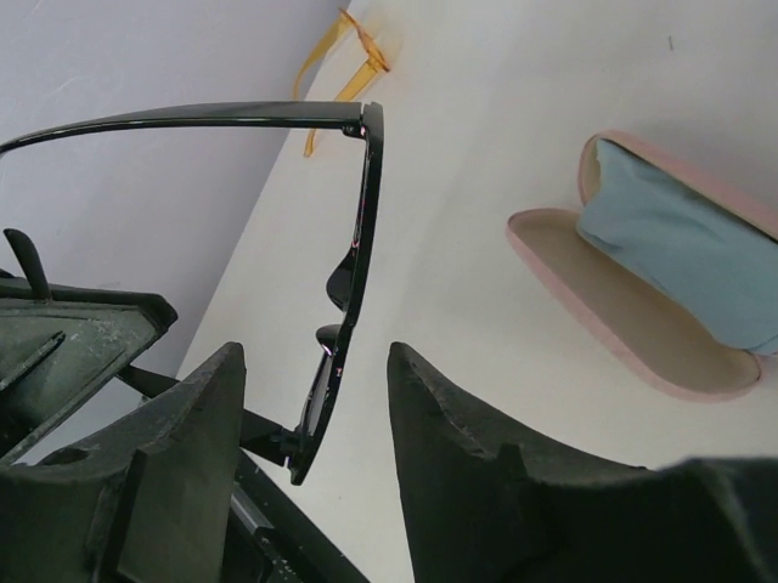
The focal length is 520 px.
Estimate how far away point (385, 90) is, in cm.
59.3
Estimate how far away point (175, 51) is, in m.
0.703
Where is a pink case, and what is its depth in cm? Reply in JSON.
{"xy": [655, 337], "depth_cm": 25.6}
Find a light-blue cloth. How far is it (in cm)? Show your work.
Position in the image: (744, 284)
Edges: (667, 294), (720, 208)
Size in the image = sqrt((720 - 667)**2 + (294 - 208)**2) = 101 px
Physical size ~ 5.1 cm
Depth = focal length * physical size / size in the image = 520 * 5.1 / 101 = 26.3 cm
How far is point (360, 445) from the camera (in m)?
0.423
